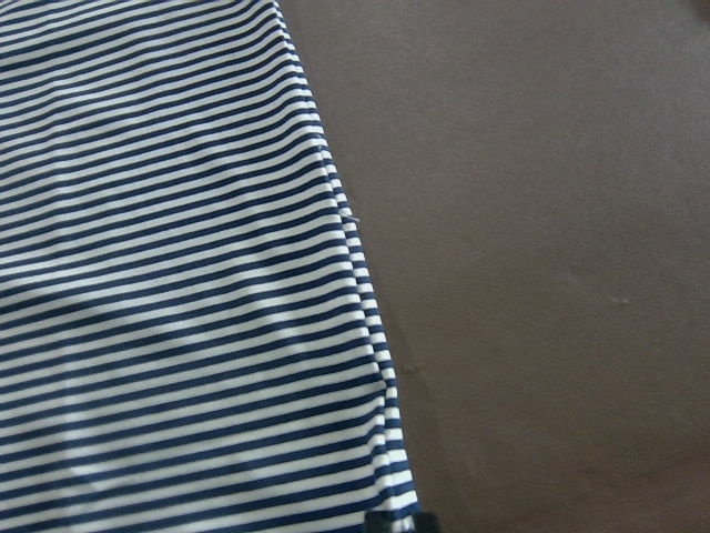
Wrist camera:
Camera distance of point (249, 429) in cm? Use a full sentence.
Point (249, 429) appears at a camera distance of 17.7 cm.
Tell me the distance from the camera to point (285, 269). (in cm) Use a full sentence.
The distance between the camera and point (285, 269) comes out to 19.3 cm.
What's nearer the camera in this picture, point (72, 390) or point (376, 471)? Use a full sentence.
The nearer to the camera, of point (72, 390) and point (376, 471), is point (376, 471).
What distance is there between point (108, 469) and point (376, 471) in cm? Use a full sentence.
The distance from point (108, 469) to point (376, 471) is 9.6 cm.
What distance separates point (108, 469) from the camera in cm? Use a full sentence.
Looking through the camera, point (108, 469) is about 18.1 cm away.
